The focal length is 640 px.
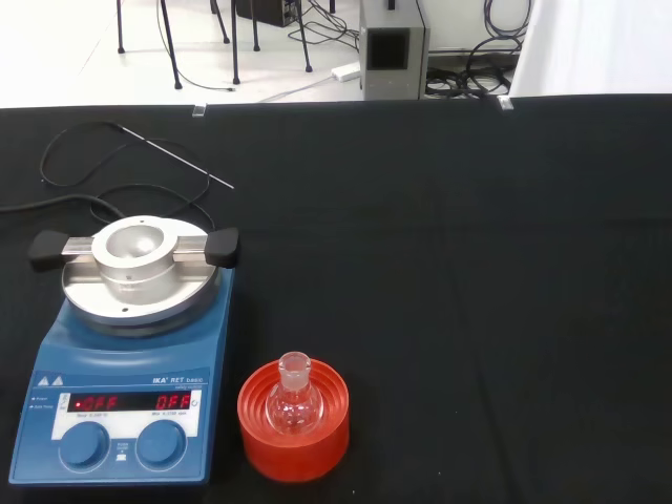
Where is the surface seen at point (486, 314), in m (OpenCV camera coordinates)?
(0.158, 0.066, 0.687)

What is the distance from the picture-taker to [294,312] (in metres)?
0.688

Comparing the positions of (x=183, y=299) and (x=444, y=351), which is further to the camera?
(x=444, y=351)

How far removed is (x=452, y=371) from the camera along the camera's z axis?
2.061 ft

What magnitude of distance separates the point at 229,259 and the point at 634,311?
0.433m

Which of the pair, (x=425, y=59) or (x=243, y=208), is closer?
(x=243, y=208)

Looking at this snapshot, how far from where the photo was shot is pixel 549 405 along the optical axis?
59.8 cm

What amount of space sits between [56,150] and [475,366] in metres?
0.673

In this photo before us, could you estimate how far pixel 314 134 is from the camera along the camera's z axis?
3.197 feet

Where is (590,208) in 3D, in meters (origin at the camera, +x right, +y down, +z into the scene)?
(0.325, -0.058, 0.835)

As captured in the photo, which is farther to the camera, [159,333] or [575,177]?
[575,177]

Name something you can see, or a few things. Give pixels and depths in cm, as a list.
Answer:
- flask (293, 397): 52.7 cm
- stirrer (122, 389): 55.0 cm

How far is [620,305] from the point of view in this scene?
27.51 inches

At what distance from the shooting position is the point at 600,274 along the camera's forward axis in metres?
0.736

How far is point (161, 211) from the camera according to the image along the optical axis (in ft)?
2.710

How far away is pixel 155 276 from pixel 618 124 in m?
0.763

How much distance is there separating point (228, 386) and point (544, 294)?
1.168 ft

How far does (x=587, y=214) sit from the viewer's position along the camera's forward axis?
82.3cm
